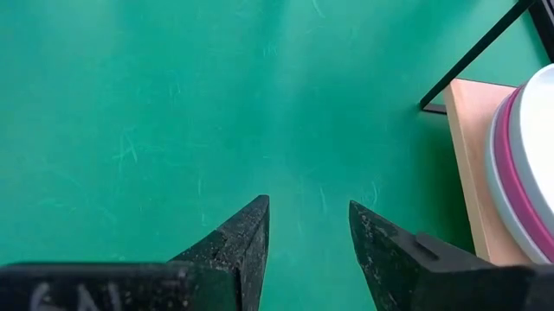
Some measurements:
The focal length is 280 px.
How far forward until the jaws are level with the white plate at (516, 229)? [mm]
61 mm
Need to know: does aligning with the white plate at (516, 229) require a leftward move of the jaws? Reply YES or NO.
NO
